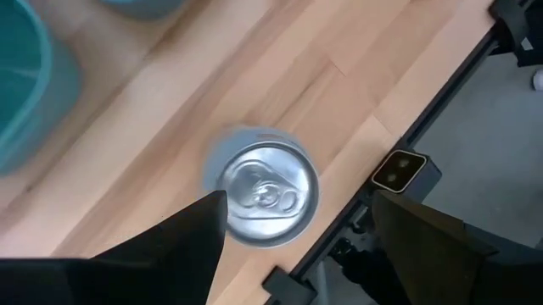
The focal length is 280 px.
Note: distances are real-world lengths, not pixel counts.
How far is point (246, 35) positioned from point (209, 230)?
0.637 ft

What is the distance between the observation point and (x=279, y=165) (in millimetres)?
134

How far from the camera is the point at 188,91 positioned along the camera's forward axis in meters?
0.23

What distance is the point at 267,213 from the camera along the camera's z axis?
135mm

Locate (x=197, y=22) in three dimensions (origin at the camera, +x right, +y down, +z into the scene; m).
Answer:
(-0.064, -0.111, 0.229)

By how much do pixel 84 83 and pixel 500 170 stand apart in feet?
5.31

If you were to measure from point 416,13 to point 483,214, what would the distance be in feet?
4.55

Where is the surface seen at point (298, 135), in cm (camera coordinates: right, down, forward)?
(2.3, -1.8, 26.4)

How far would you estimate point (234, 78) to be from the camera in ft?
0.80

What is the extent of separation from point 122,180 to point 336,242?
0.22 meters

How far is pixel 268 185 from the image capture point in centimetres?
13.3

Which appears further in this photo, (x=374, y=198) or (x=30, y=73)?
(x=30, y=73)

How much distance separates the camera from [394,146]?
293 millimetres

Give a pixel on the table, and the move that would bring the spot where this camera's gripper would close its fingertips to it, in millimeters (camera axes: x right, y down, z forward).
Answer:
[280,76], offset (-4, -91, 143)

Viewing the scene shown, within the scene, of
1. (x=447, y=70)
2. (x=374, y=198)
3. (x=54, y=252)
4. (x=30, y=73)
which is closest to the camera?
(x=374, y=198)

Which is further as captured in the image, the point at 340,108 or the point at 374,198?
the point at 340,108

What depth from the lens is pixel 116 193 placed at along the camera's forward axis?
0.753 ft

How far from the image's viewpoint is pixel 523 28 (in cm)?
30.7
